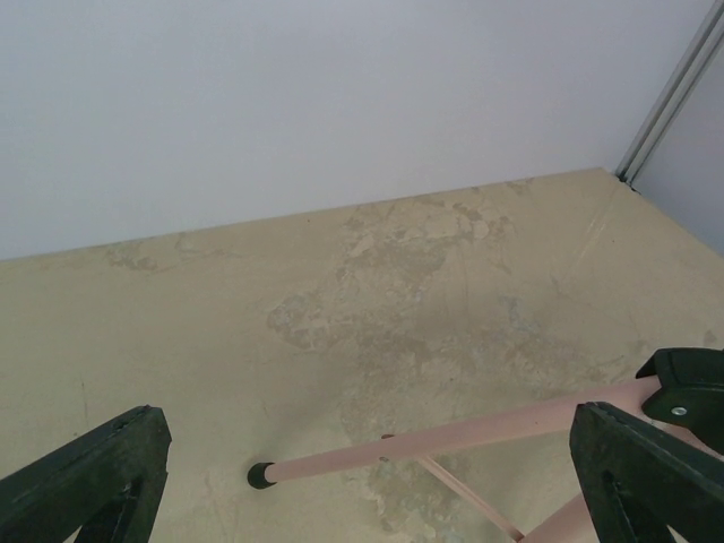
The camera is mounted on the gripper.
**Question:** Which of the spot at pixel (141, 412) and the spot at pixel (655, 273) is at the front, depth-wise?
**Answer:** spot at pixel (141, 412)

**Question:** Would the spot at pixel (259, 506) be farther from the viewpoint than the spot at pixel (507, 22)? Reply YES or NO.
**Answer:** NO

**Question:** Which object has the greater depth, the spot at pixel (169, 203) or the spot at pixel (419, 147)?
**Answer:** spot at pixel (419, 147)

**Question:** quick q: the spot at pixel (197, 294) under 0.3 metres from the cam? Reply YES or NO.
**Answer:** NO

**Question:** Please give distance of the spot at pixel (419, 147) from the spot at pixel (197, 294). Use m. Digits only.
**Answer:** 0.35

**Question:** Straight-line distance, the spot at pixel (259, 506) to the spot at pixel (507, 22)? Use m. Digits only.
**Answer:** 0.58

